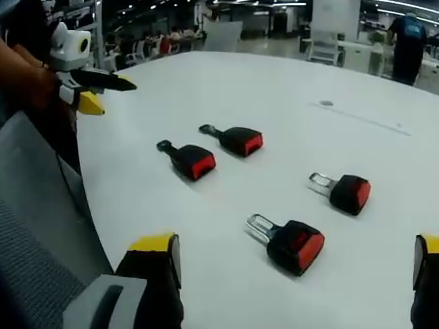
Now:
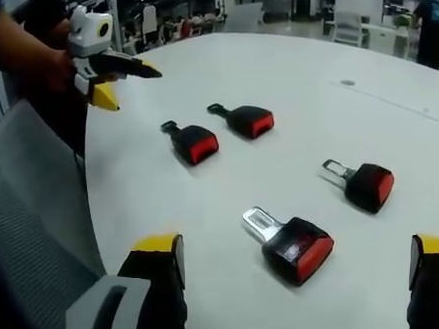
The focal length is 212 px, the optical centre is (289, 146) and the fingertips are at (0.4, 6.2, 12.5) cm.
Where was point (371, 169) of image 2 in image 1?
[350, 179]
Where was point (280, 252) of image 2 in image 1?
[282, 248]
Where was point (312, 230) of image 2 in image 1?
[306, 229]
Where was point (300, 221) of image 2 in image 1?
[295, 223]
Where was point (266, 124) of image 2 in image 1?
[256, 143]
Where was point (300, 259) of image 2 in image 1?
[299, 252]
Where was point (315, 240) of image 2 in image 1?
[310, 237]
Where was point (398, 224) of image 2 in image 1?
[377, 224]
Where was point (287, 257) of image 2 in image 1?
[289, 251]
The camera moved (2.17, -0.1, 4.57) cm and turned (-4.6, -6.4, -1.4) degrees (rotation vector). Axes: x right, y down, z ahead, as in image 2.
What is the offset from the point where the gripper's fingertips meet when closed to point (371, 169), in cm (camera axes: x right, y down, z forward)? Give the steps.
Same point in image 1: (350, 179)
Lens distortion: small
With the camera's turn undone = (350, 179) rotated by (4.6, 6.4, 1.4) degrees = (375, 164)
Disparity in y = 164 - 169 = -5 px, too small to triangulate
Depth by eye ≈ 24.6 cm
Right of the camera ≈ 10.1 cm
Down from the camera ≈ 2.9 cm
From the fingertips = (right, down, depth) - fingertips = (10.1, 2.9, 24.6) - (0.4, 6.2, 12.5) = (9.7, -3.3, 12.1) cm
Between the fingers? no
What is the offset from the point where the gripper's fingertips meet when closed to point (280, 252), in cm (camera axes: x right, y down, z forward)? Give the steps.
Same point in image 1: (282, 248)
Lens distortion: significant, but it mostly cancels in the depth
With the camera's turn undone = (282, 248) rotated by (4.6, 6.4, 1.4) degrees = (303, 228)
Disparity in y = 228 - 252 = -24 px
Pixels from centre = 228 - 146 = 82 px
Depth = (focal length · move down - pixels from centre · move ahead) / disparity = (212 · (-0.1) - 82 · 4.57) / (-24) = (-21.2 - 374.74) / (-24) = -395.94 / (-24) = 16.5 cm
Right of the camera ≈ -0.7 cm
Down from the camera ≈ 9.1 cm
From the fingertips = (right, down, depth) - fingertips = (-0.7, 9.1, 16.5) - (0.4, 6.2, 12.5) = (-1.1, 2.9, 4.0) cm
Between the fingers? no
